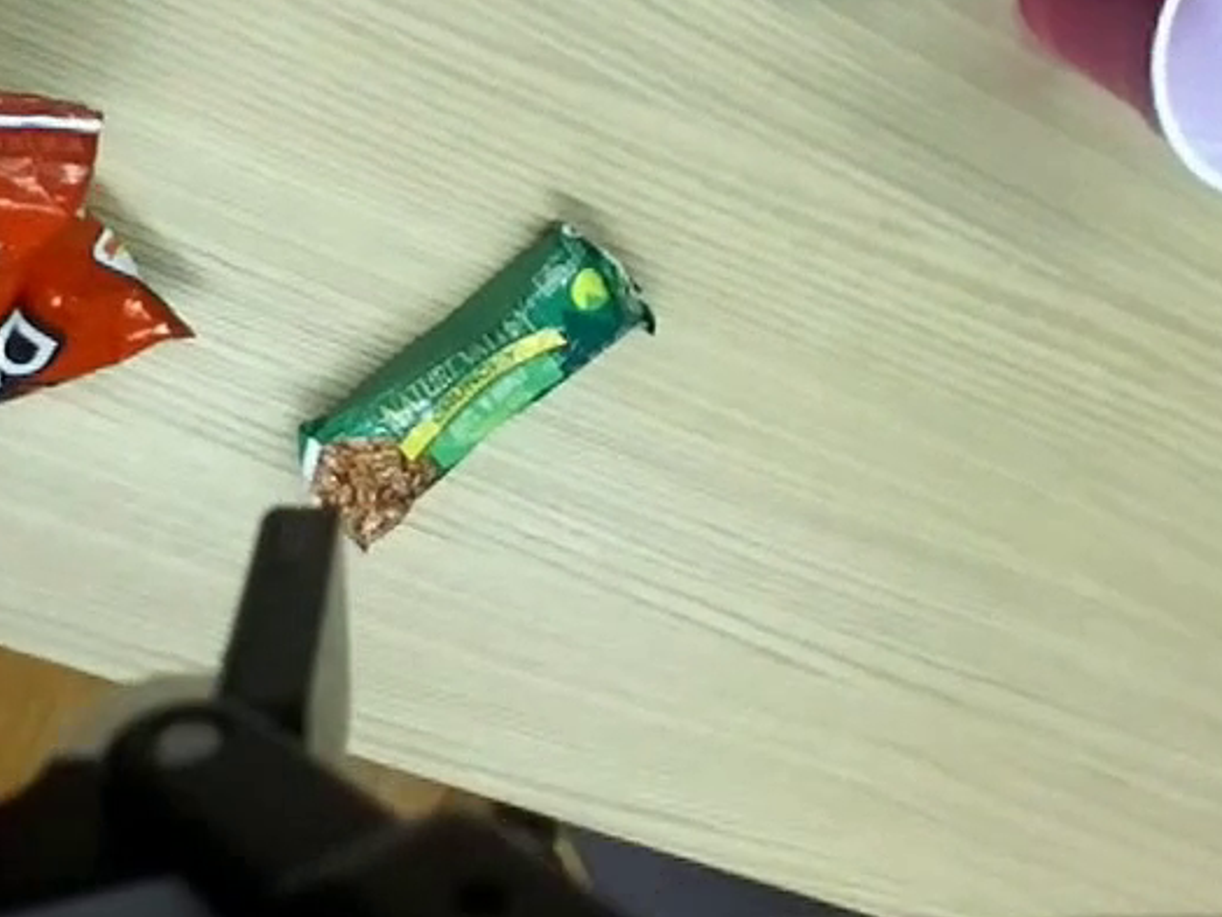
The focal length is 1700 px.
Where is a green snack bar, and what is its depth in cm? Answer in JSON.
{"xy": [486, 369], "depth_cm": 56.2}
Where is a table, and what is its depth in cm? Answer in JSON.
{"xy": [420, 17], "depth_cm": 54.6}
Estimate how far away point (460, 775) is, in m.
0.651
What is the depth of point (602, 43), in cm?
55.9
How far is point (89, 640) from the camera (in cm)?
60.4
